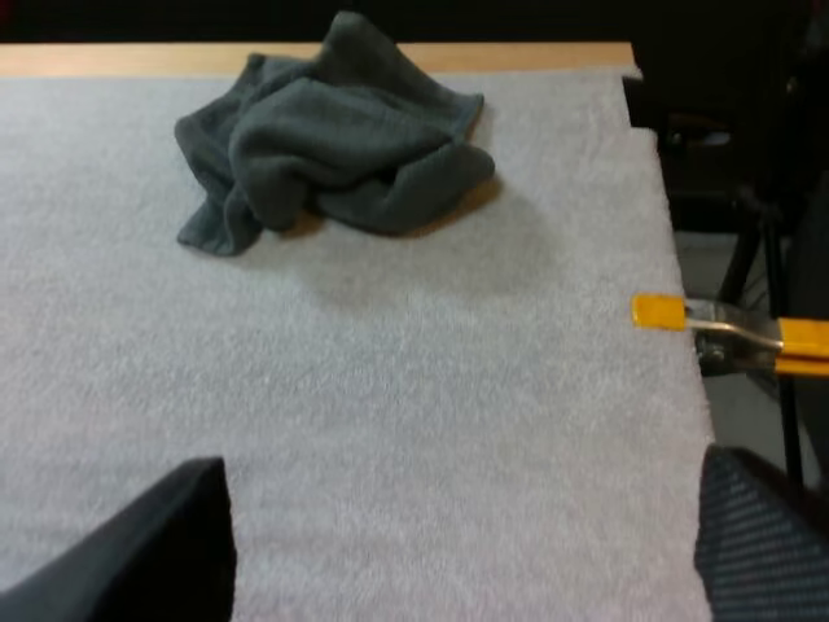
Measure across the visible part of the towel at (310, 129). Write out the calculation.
Real size ≈ 25.2 cm
Edges: (180, 146), (480, 109)
Apparent size = sqrt((480 - 180)^2 + (146 - 109)^2) = 302 px
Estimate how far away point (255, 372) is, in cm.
52.8
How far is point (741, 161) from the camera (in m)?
1.185
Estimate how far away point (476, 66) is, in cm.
74.2
